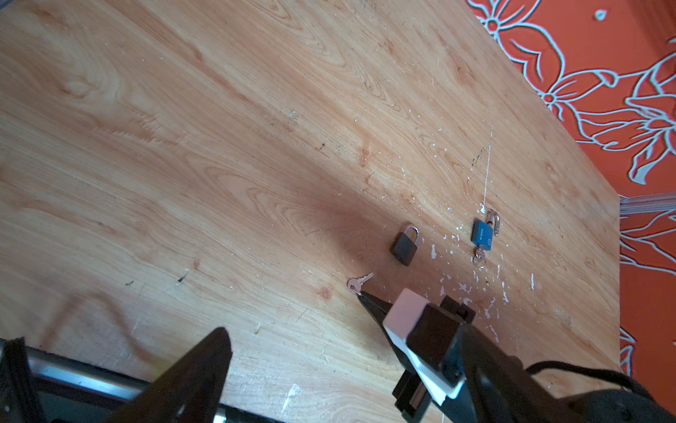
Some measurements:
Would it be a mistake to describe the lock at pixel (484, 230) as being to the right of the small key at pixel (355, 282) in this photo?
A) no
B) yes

A) no

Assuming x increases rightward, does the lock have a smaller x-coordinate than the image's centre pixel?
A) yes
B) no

B) no

